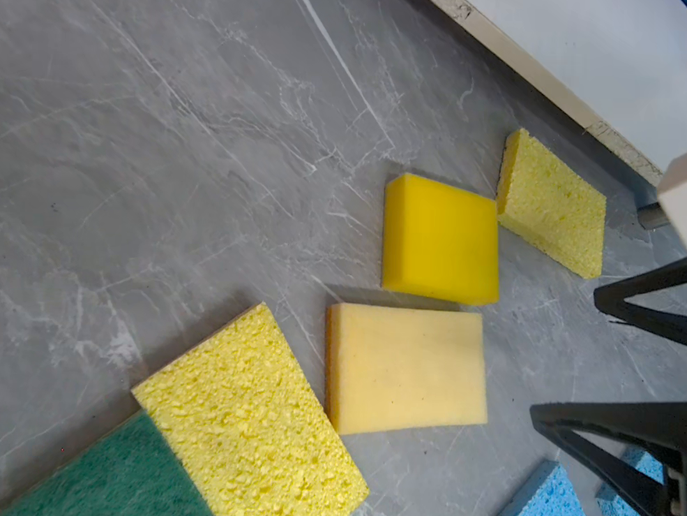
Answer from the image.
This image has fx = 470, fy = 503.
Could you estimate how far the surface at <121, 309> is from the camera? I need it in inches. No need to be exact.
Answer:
The depth is 9 in.
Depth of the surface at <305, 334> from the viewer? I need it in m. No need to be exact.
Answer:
Its depth is about 0.28 m.
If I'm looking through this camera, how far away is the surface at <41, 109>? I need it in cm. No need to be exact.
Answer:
Somewhere near 24 cm.
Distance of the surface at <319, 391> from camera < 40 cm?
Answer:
Yes.
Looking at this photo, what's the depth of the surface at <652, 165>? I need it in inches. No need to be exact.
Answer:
Roughly 15 in.
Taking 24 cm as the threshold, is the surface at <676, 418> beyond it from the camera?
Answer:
No.
